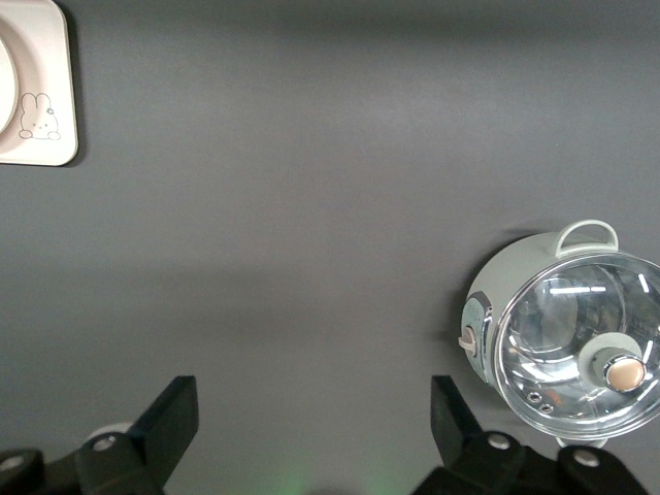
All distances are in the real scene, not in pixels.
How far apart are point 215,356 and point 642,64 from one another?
0.734 m

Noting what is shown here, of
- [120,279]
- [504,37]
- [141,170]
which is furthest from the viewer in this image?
[120,279]

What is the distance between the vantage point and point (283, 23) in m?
0.525

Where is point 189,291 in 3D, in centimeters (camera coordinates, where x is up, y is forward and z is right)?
(-6.5, 61.1, -22.0)

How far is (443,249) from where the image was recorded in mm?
584

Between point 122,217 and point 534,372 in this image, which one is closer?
point 534,372

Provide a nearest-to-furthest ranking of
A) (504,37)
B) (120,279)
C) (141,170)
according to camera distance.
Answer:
(504,37), (141,170), (120,279)

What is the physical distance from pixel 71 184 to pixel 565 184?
0.712 metres

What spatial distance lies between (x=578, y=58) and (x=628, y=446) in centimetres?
61.1

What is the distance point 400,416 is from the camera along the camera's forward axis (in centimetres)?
64.7

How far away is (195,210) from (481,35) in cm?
46.0

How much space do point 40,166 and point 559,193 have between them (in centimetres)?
74.9

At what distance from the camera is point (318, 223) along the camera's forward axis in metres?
0.582

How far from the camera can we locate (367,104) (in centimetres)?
54.4

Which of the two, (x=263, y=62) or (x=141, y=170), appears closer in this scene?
(x=263, y=62)

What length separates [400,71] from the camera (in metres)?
0.534

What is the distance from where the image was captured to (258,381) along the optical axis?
64.1 centimetres

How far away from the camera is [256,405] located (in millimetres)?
650

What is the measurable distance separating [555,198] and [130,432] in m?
0.598

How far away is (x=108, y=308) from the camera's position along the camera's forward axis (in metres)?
0.621

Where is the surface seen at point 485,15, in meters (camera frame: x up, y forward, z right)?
(0.304, 0.516, 0.199)

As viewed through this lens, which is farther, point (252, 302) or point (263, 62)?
point (252, 302)

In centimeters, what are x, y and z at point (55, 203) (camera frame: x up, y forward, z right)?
(6.8, 58.8, -41.2)
